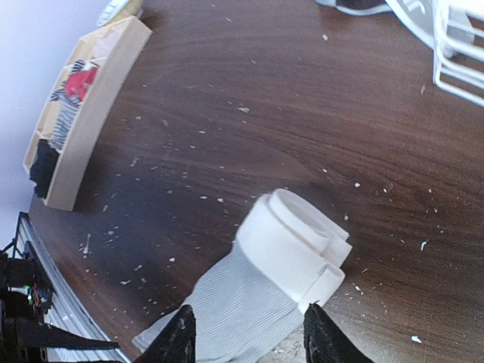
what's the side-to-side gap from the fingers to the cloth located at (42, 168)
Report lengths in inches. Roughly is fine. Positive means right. -13
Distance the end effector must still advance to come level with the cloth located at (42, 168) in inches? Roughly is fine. 10
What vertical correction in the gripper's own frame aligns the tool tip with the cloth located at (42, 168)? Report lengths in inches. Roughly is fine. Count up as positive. -1
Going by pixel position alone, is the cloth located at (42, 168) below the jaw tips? no
